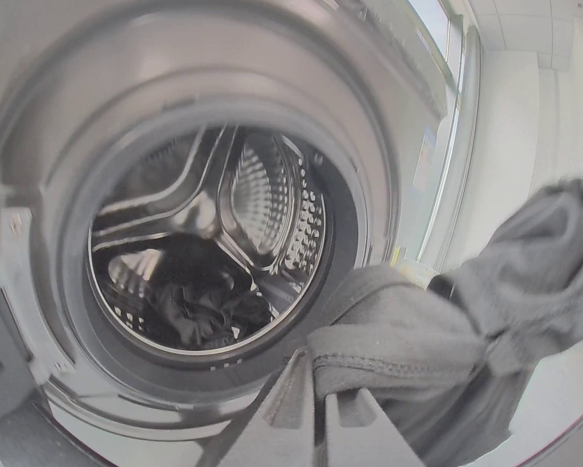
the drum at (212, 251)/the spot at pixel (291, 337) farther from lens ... drum at (212, 251)
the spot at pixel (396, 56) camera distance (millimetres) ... 176
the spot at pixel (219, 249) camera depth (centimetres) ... 47.2
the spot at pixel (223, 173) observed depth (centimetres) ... 41.7
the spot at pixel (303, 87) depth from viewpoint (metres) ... 0.152
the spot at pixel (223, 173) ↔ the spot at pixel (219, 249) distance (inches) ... 6.8
